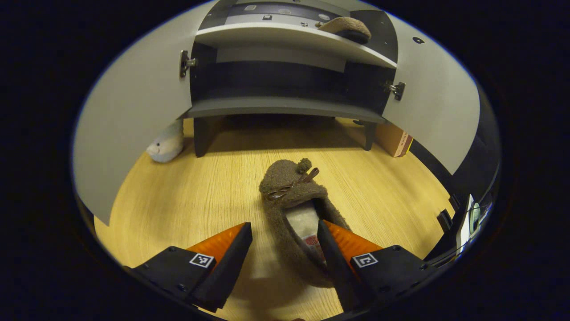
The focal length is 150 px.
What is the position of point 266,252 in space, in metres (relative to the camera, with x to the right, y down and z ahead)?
(-0.026, 0.144, 0.164)

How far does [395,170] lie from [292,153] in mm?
328

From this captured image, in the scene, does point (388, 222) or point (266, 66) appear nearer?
point (388, 222)

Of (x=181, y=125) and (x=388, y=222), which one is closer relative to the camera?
(x=388, y=222)

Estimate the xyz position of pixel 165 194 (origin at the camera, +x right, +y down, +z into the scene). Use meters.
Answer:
(-0.239, 0.072, 0.205)

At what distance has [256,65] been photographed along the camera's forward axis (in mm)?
365

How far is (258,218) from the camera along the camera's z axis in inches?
8.22

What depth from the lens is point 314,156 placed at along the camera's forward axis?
1.154 ft

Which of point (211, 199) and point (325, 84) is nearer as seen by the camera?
point (211, 199)

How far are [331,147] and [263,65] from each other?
385 millimetres

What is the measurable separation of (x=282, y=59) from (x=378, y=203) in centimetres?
56.1

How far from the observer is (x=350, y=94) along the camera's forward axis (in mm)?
435

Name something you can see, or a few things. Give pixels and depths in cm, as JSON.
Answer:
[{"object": "pale soft toy", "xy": [167, 145], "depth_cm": 24.7}, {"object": "small carton", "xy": [394, 138], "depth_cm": 37.7}, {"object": "wooden floor", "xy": [200, 187], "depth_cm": 23.9}]

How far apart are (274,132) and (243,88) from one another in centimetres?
18.7

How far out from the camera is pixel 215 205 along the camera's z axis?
0.21 metres

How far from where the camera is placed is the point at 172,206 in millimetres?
191

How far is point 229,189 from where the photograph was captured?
24.6 centimetres

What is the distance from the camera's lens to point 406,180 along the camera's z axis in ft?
1.02
